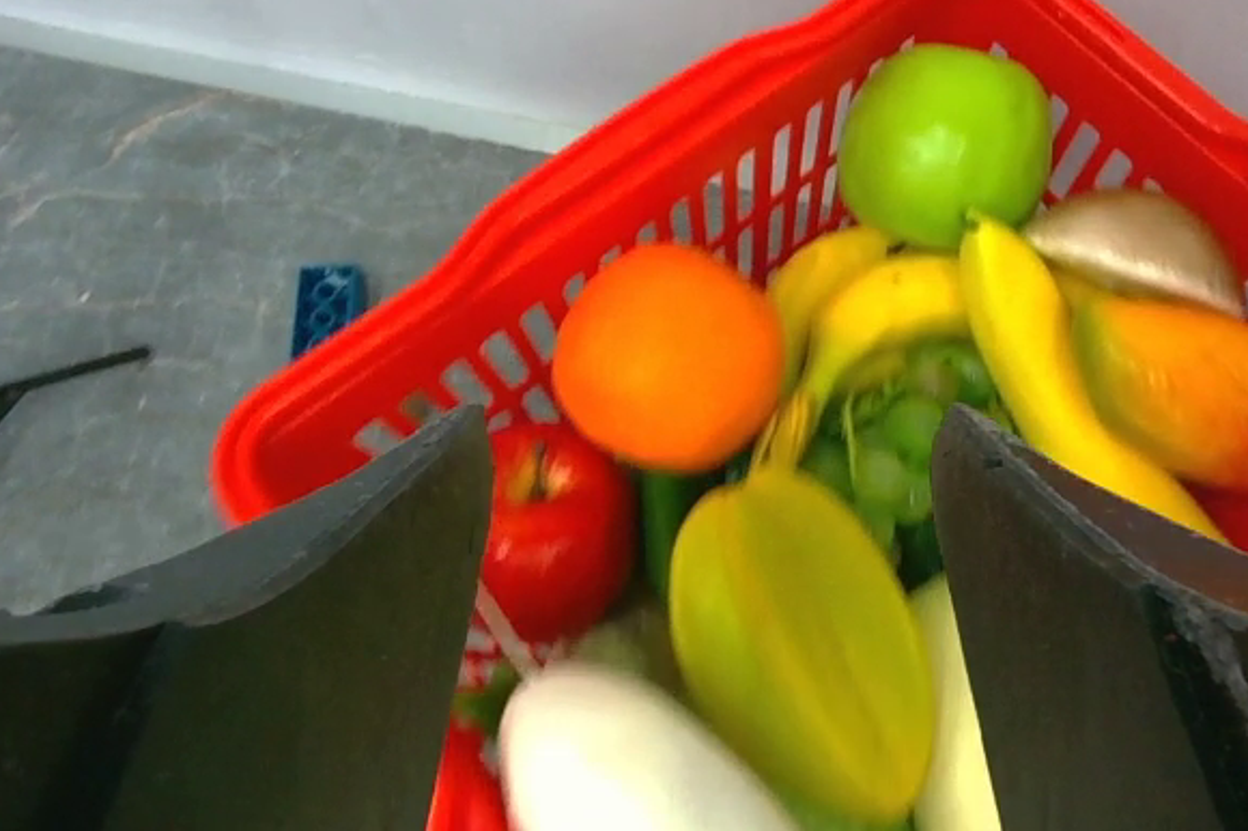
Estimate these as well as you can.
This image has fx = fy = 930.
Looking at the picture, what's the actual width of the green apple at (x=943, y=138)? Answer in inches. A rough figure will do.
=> About 3 inches, judging by the image.
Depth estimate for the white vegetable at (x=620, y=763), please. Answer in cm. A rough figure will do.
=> The white vegetable at (x=620, y=763) sits about 22 centimeters away.
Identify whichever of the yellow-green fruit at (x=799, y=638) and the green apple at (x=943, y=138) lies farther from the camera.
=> My answer is the green apple.
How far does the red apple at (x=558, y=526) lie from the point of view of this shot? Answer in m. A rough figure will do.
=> The red apple at (x=558, y=526) sits about 0.31 meters away.
